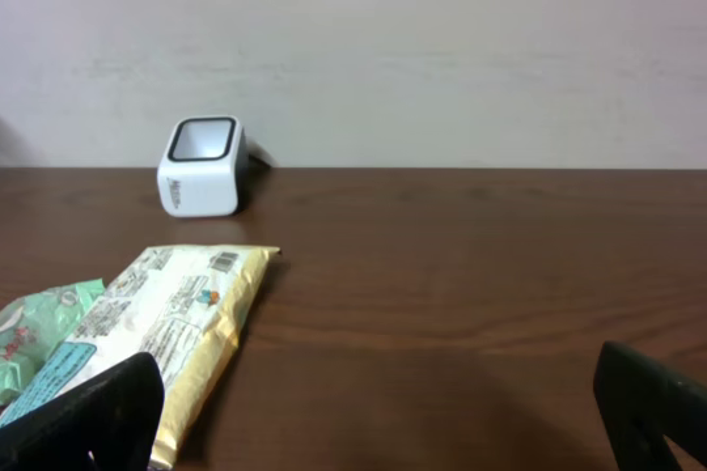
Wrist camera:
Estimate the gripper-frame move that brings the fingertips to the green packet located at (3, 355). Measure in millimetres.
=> left 240 millimeters, down 114 millimeters, forward 142 millimeters
